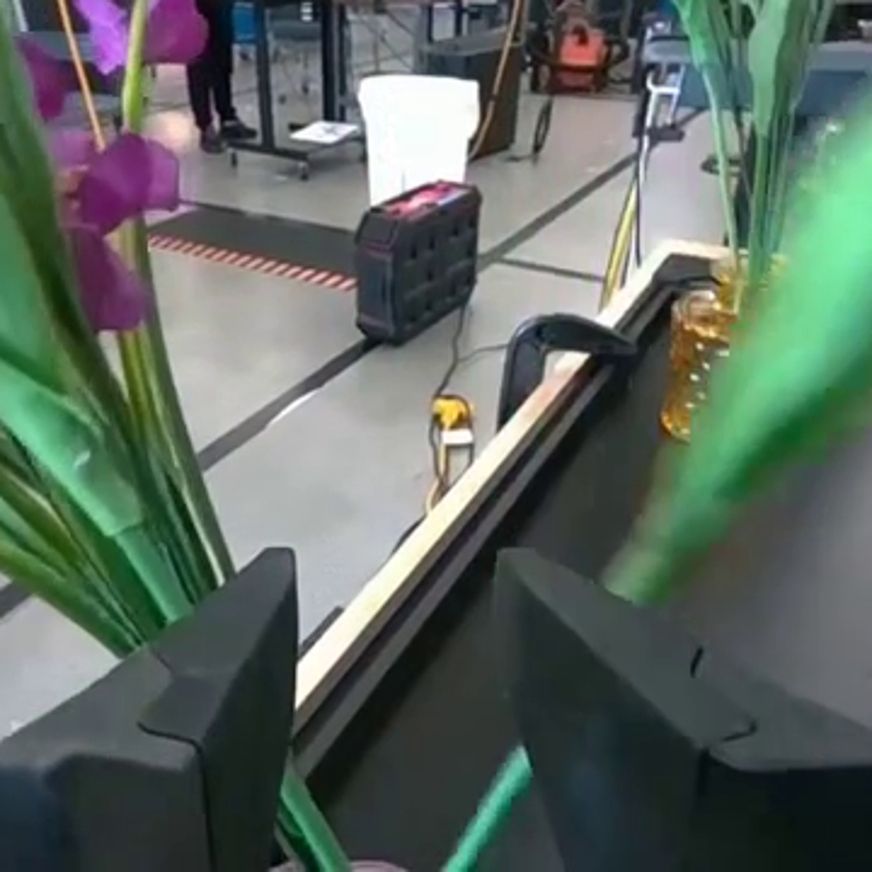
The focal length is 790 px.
To reach the green stems located at <153, 485>, the hand has to go left.
By my estimate, the green stems located at <153, 485> are 127 millimeters from the camera.
